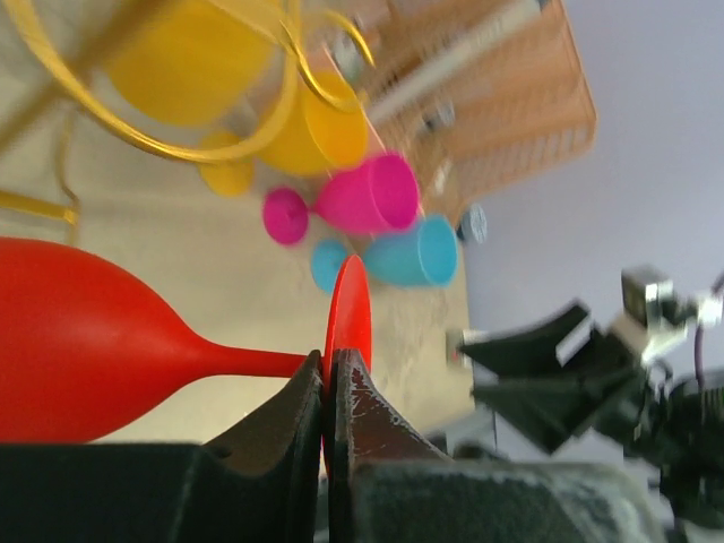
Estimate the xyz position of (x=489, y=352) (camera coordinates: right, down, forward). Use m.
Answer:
(0.115, 0.073, 0.439)

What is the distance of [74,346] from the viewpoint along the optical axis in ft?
0.474

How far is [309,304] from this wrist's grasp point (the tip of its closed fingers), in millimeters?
469

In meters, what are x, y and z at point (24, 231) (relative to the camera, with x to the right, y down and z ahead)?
(-0.266, -0.032, 0.380)

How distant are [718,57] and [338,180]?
63.9cm

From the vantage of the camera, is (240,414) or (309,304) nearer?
(240,414)

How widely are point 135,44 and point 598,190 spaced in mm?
780

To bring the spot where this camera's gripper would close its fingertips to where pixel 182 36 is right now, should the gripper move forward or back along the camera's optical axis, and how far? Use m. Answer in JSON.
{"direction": "forward", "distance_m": 0.083}

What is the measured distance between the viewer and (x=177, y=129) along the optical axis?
0.493 m

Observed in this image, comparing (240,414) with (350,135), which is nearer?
(350,135)

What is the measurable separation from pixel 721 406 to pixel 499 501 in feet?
1.420

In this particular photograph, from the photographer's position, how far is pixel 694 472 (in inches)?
16.01

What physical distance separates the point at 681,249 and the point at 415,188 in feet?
1.622

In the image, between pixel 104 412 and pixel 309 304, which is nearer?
pixel 104 412

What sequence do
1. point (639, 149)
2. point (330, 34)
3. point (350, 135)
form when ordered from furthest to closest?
point (639, 149), point (330, 34), point (350, 135)

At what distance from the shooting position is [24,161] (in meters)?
0.385

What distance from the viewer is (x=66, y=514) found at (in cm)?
3.1

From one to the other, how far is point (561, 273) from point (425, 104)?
0.381m

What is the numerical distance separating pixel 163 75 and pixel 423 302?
622 mm

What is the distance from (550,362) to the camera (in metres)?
0.438

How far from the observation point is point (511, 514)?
0.031 metres

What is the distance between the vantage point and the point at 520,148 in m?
0.787

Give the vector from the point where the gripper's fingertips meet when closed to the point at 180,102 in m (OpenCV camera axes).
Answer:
(-0.093, -0.120, 0.121)

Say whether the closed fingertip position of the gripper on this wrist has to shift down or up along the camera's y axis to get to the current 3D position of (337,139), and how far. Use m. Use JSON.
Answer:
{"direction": "up", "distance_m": 0.145}

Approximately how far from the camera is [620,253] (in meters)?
0.801

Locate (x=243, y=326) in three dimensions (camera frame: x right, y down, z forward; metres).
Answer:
(-0.129, 0.060, 0.532)

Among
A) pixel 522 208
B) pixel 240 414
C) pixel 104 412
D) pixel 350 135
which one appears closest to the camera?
pixel 104 412
